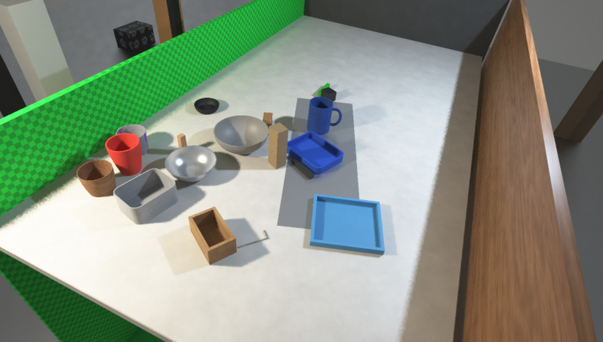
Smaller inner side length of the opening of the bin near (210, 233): 54 mm
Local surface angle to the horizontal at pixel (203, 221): 90 deg
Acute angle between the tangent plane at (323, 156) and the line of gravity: 90 deg
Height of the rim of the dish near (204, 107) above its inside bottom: 22 mm
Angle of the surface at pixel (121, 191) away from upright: 0 deg
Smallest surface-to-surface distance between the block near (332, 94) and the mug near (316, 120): 147 mm
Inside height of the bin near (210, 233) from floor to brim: 46 mm
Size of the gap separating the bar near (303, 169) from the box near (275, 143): 21 mm
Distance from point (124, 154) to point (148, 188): 110 mm
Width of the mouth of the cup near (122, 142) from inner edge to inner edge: 79 mm
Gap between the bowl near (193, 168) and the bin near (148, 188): 18 mm
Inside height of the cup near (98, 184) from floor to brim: 60 mm
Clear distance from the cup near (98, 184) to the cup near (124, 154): 14 mm
